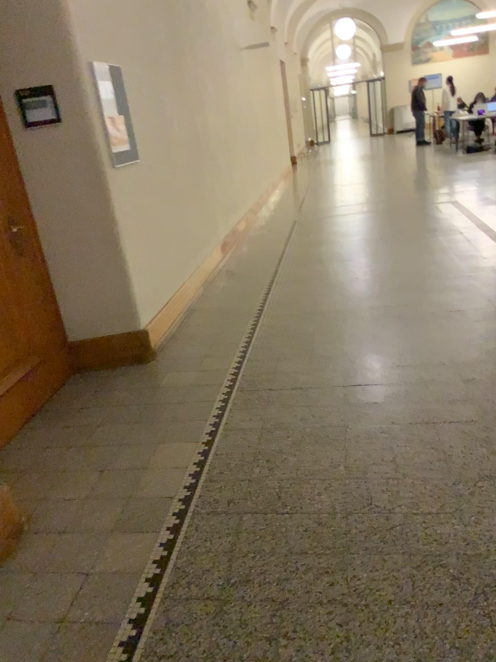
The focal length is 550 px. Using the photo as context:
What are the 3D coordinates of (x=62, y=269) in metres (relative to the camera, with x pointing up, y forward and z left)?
(0.34, 3.43, 1.16)

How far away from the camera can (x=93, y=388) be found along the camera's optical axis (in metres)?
3.36

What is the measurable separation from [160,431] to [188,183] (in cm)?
288

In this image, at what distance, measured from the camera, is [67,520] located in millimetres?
2201

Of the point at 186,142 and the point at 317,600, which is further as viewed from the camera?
the point at 186,142

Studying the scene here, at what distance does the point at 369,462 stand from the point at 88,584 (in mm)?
1170

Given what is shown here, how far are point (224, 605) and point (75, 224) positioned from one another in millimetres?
2417

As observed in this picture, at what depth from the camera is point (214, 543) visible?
1962mm

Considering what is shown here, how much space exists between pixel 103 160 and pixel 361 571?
2.63 metres

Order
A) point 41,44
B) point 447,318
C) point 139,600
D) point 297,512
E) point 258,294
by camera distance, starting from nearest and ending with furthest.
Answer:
1. point 139,600
2. point 297,512
3. point 41,44
4. point 447,318
5. point 258,294

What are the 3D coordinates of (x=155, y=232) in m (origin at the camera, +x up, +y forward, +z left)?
(0.68, 4.11, 0.69)

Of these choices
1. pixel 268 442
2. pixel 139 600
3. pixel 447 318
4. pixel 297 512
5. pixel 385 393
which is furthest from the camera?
pixel 447 318

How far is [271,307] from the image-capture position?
167 inches

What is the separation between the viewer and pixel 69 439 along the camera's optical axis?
280 centimetres

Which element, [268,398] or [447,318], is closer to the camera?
[268,398]

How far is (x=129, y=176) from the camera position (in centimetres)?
368

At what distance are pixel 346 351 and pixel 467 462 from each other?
1.23m

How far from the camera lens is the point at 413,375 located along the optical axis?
2.92m

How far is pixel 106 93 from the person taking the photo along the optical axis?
3.47m

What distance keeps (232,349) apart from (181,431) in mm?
992

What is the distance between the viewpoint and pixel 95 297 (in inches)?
138

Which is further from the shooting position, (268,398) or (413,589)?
(268,398)

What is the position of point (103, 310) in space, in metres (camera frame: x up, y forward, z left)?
(0.09, 3.55, 0.93)
